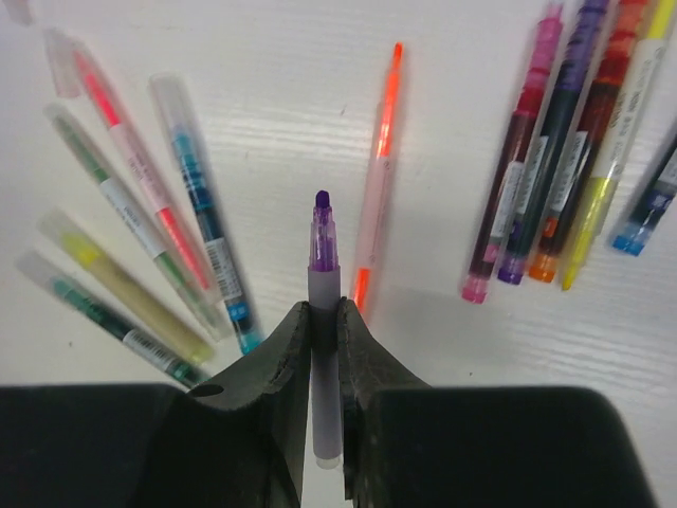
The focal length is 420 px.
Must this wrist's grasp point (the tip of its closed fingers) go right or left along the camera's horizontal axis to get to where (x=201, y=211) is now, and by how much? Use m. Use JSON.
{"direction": "left", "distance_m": 0.061}

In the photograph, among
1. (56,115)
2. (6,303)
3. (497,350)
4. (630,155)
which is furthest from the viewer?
(6,303)

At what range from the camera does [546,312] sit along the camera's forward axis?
0.171 meters

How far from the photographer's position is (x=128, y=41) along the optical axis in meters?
0.205

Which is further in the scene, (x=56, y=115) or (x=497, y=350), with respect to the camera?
(x=56, y=115)

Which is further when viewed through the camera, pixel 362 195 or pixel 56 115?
pixel 56 115

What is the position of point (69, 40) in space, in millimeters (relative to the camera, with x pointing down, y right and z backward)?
(-112, -141, -215)

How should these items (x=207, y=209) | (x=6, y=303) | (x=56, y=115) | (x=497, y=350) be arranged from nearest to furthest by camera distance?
1. (x=497, y=350)
2. (x=207, y=209)
3. (x=56, y=115)
4. (x=6, y=303)

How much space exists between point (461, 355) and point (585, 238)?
0.069m

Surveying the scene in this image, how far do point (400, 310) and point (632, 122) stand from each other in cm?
11.4

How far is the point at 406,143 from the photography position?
0.578 ft

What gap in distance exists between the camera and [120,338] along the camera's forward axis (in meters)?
0.224

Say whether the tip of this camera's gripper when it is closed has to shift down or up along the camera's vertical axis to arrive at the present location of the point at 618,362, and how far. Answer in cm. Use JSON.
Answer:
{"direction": "down", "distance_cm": 2.4}

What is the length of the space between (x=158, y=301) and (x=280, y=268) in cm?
7.5

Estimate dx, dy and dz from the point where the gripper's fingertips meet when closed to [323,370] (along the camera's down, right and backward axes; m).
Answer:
(0.021, -0.001, 0.003)

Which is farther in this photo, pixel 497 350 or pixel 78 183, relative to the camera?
pixel 78 183

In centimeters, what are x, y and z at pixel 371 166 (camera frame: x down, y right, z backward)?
(-3.9, 1.4, -18.1)

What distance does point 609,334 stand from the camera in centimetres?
16.6

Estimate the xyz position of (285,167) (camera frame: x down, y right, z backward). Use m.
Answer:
(-0.041, -0.025, -0.193)

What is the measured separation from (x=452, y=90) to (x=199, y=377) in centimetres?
18.7

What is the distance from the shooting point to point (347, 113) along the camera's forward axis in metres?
0.181

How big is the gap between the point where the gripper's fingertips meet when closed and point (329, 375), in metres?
0.023

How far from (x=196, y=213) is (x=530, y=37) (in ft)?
0.529

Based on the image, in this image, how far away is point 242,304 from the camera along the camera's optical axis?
0.204 meters

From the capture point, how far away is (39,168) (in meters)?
0.232

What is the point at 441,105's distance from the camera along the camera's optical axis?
170mm

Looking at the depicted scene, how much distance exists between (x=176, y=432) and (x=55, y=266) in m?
0.253
